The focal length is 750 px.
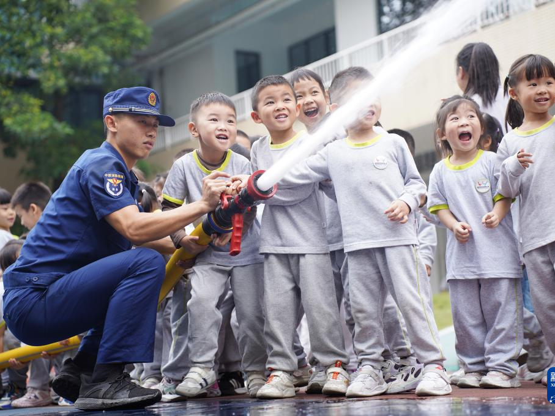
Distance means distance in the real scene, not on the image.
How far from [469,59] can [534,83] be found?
1089mm

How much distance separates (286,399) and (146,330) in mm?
806

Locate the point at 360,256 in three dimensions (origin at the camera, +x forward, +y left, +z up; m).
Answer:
(3.99, -0.44, -0.26)

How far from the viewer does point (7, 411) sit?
5.00 m

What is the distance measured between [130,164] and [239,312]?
1.09 m

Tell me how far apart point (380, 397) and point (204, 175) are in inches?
67.8

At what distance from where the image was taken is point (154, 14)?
17.6 metres

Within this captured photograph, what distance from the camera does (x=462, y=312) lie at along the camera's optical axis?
13.8 feet

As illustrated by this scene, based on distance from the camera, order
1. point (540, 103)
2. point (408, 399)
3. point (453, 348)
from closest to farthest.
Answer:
point (408, 399) < point (540, 103) < point (453, 348)

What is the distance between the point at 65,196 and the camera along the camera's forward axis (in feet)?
12.8

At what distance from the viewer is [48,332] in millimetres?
3813

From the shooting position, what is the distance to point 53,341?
13.0ft

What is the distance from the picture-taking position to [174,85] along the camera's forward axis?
63.7 feet

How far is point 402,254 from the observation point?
388 cm

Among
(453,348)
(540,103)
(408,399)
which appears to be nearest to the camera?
(408,399)

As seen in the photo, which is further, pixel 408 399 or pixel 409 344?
pixel 409 344

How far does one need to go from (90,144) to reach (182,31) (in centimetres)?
478

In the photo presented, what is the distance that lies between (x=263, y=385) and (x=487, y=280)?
1.38 metres

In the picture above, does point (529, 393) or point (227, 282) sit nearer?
point (529, 393)

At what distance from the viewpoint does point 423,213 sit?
4720mm

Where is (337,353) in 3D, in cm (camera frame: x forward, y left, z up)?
(407, -33, -79)

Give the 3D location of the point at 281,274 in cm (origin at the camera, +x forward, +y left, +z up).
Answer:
(423, -2, -37)
